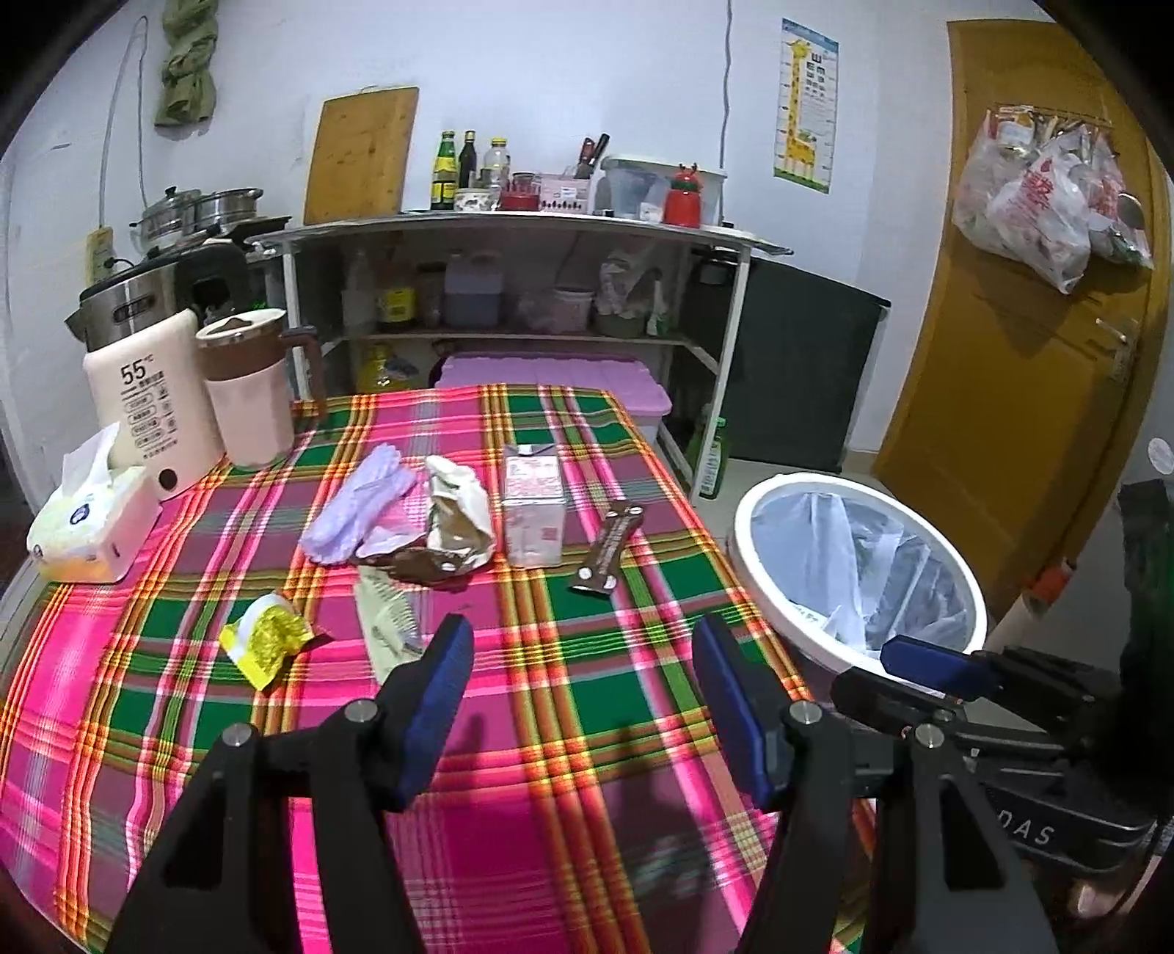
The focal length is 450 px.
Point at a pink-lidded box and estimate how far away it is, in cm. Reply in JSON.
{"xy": [532, 481], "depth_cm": 26.8}
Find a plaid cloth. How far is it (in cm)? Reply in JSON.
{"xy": [580, 816], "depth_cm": 15.8}
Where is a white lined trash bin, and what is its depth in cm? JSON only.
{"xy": [841, 568], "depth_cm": 41.0}
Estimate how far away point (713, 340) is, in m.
1.13
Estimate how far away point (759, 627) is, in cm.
25.1
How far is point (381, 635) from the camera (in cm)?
21.4
